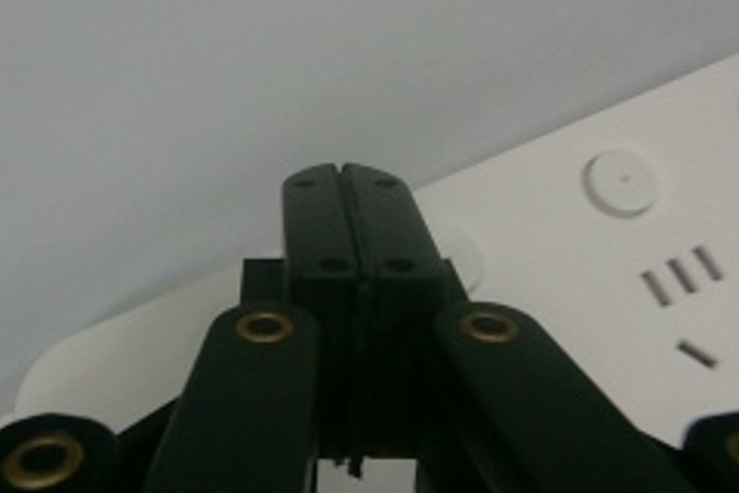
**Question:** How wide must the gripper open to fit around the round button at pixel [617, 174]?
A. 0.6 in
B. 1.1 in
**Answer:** A

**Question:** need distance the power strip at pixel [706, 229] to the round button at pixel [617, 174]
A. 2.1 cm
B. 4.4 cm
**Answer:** A

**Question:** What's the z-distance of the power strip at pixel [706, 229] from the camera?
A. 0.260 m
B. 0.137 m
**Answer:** B

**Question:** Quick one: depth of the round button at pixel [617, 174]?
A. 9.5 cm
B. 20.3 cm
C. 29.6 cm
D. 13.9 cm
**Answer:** D

